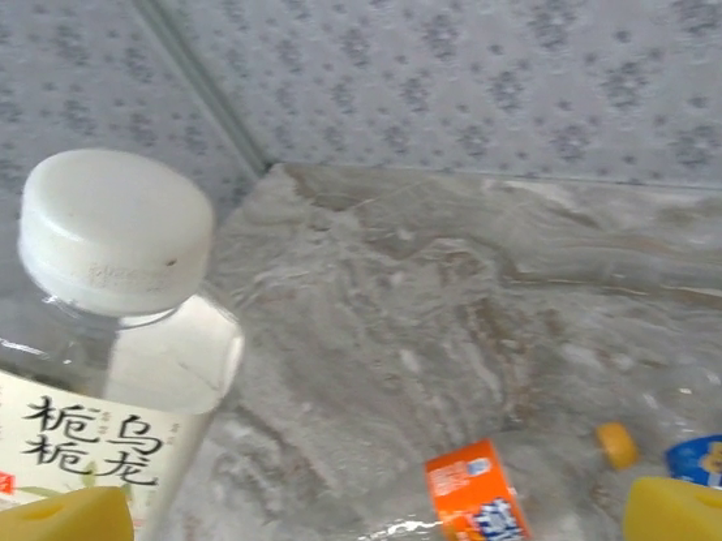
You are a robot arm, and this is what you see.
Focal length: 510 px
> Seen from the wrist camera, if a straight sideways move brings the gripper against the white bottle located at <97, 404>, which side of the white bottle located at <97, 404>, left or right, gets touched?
right
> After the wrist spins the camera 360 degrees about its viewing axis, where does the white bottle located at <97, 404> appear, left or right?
left
